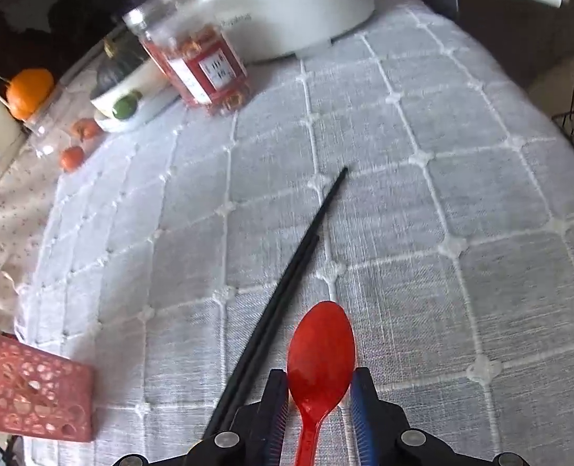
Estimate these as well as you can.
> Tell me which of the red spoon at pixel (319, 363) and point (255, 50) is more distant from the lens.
Point (255, 50), it's more distant.
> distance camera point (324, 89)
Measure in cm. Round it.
I'd say 28cm.
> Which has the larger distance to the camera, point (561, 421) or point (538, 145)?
The more distant is point (538, 145).
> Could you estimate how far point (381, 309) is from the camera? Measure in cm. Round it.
Point (381, 309) sits about 16cm away.
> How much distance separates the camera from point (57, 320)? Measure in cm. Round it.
I'd estimate 28cm.
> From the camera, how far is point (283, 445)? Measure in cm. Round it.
I'd say 14cm.
